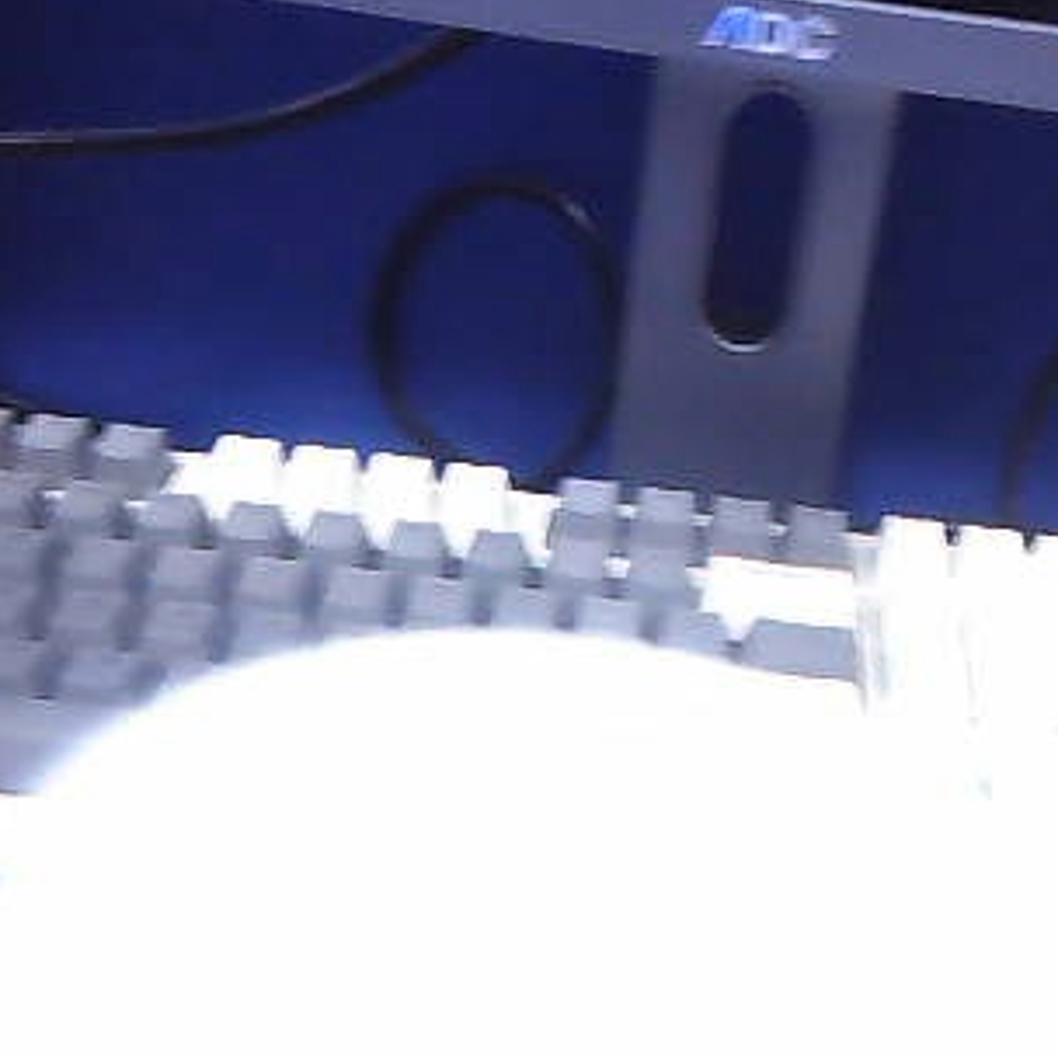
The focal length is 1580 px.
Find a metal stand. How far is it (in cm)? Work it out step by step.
Pixel: (722, 415)
Opposite edges: (632, 265), (864, 296)
Size in the image = sqrt((864 - 632)^2 + (296 - 265)^2) = 234 px
Real size ≈ 6.3 cm
Distance = focal length * real size / size in the image = 1580 * 6.3 / 234 = 42.5 cm
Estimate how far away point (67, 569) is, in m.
0.355
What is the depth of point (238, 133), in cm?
39.1
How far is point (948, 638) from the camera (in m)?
0.369
